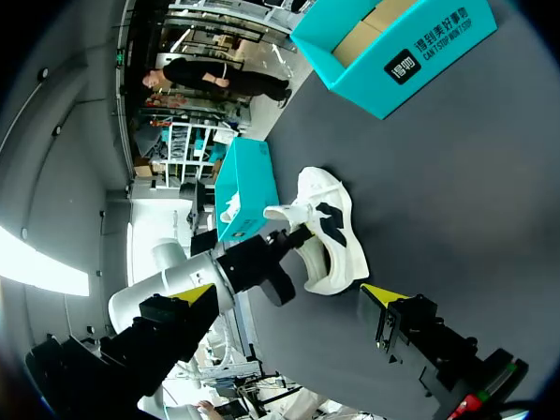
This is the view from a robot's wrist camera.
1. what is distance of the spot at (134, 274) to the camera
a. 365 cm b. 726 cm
a
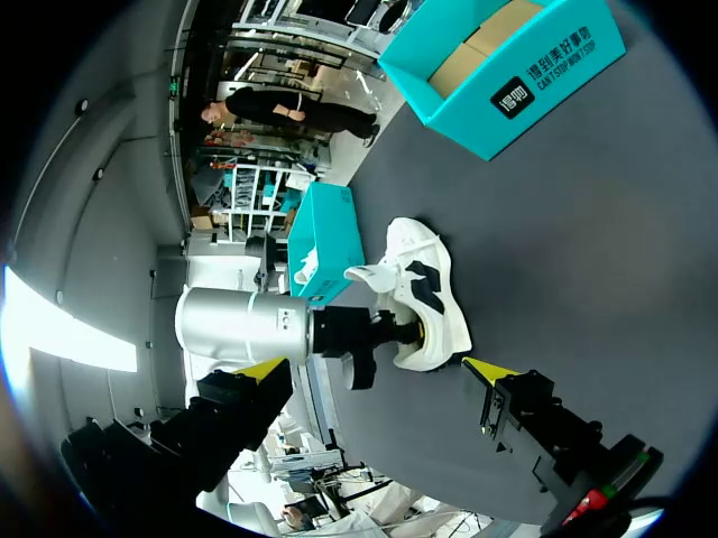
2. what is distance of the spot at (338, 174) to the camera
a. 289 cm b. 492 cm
a
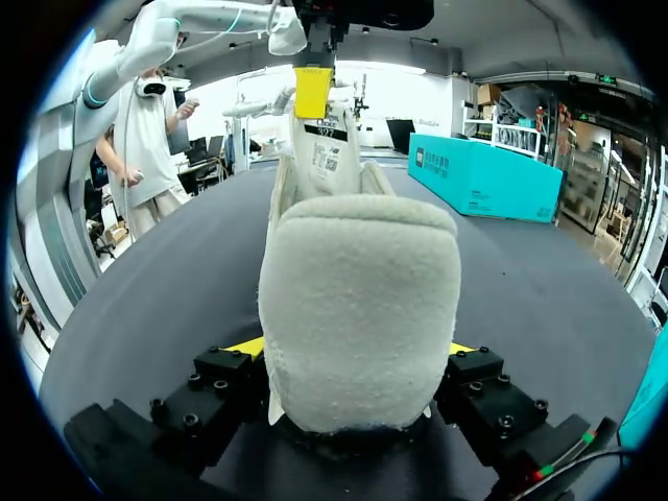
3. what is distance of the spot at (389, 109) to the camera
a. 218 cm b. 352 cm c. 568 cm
b
